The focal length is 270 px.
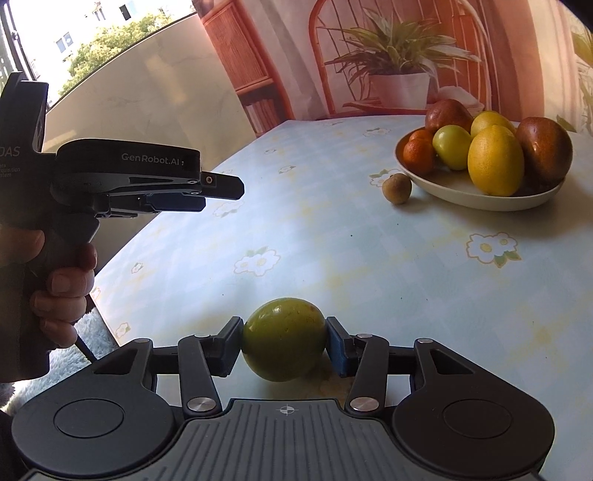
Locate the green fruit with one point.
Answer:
(284,339)

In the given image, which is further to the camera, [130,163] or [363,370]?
[130,163]

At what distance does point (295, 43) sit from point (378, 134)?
1.265 ft

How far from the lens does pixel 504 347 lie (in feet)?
0.36

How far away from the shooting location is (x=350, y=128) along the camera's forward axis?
0.44 m

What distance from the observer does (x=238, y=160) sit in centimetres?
51.6

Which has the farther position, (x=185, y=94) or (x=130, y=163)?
(x=185, y=94)

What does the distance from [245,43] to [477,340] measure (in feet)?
2.68

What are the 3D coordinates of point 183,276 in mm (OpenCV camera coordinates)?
(-106, 19, 277)

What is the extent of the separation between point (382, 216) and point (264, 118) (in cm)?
68.2

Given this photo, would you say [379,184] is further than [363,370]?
Yes

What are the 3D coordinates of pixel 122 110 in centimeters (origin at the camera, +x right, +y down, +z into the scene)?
(-60.7, -56.0, 80.1)

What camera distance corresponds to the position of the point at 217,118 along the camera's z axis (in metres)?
0.96

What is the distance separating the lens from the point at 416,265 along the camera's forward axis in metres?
0.18

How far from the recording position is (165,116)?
0.88 metres

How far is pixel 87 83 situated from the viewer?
0.69m

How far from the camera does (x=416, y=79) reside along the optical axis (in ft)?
1.45

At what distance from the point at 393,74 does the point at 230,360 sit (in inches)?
24.63
